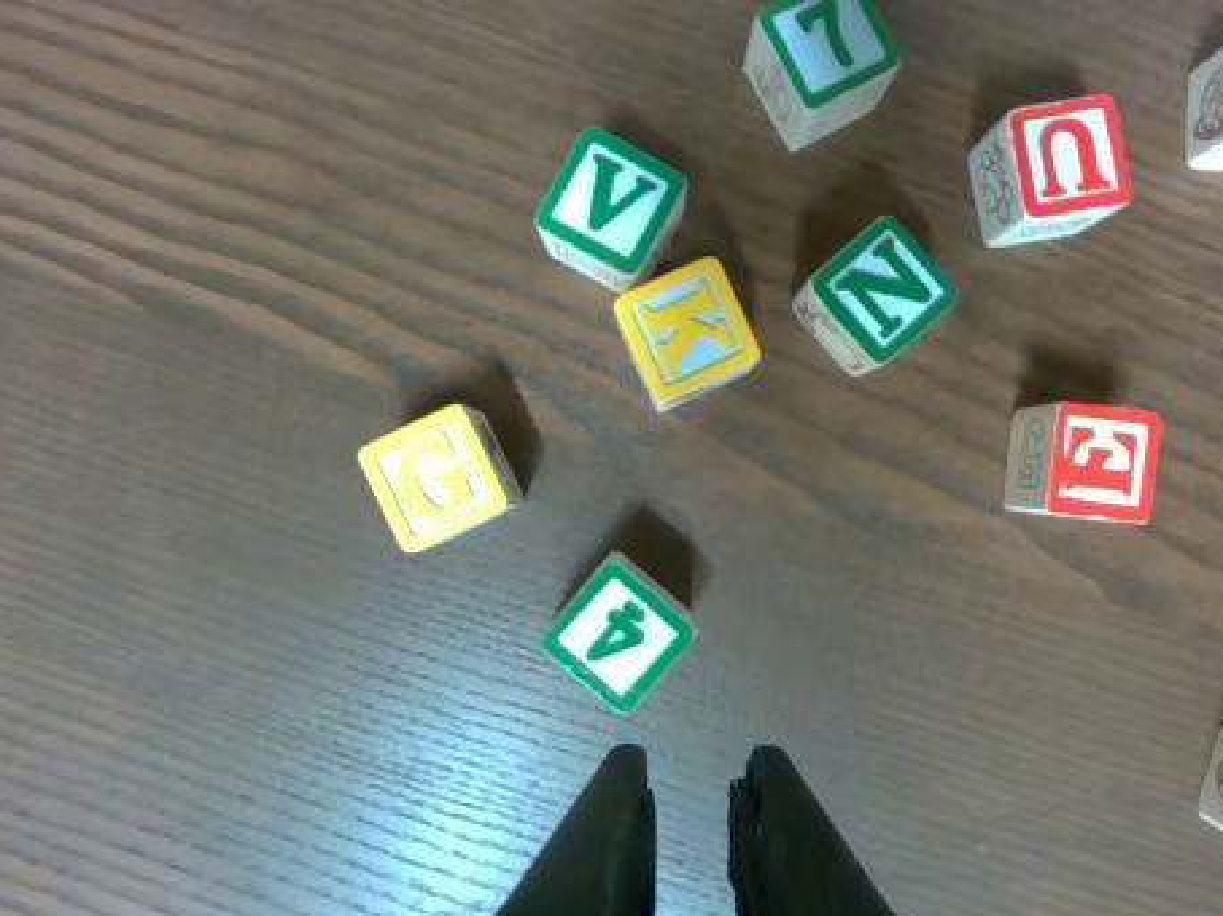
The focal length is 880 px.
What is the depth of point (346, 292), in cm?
25.3
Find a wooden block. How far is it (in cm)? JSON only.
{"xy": [882, 295], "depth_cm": 22.8}
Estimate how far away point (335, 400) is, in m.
0.253
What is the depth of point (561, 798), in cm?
25.7
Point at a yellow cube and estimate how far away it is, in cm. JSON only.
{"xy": [677, 313], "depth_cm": 22.6}
